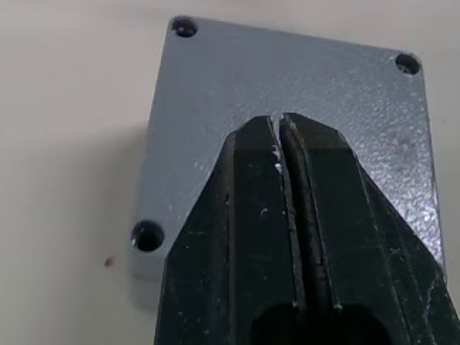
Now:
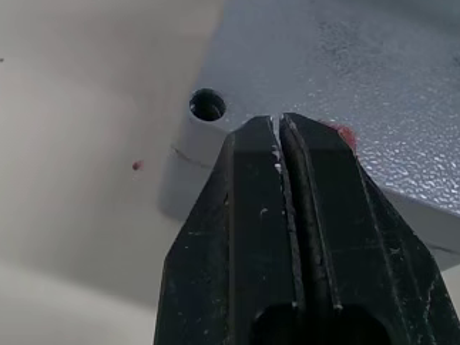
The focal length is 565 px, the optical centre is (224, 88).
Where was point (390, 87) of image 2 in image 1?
hidden
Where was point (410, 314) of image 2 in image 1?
on the gripper
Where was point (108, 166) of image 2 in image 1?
[80, 268]
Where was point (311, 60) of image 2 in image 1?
hidden
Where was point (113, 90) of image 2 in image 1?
[74, 192]
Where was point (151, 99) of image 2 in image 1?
[111, 193]
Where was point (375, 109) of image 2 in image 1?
hidden
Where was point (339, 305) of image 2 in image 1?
on the gripper
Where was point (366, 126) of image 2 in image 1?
hidden
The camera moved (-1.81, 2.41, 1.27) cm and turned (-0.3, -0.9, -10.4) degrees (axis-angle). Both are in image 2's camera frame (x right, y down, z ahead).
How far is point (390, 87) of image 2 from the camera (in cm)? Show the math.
Match in image 1: hidden, so can't triangulate
Depth by eye: about 13.3 cm
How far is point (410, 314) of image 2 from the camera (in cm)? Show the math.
Match in image 1: it moves with the camera, so can't triangulate
Depth by eye: about 5.7 cm
